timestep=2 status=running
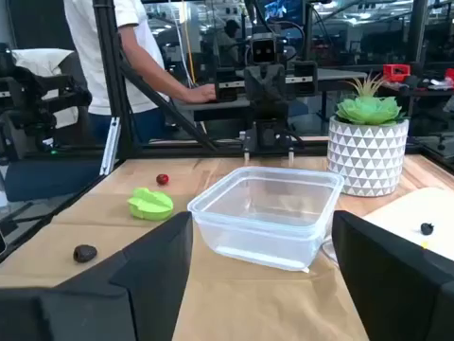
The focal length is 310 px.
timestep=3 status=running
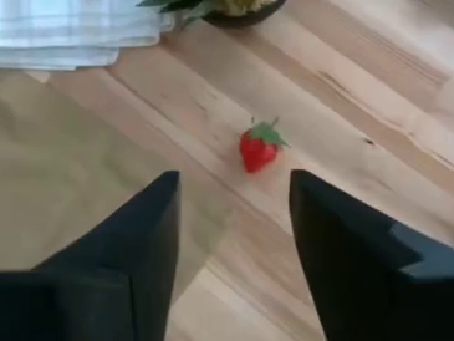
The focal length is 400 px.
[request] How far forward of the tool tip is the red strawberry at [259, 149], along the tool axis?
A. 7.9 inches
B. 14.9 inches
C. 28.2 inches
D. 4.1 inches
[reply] A
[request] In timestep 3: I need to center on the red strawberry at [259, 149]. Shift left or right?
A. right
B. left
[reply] A
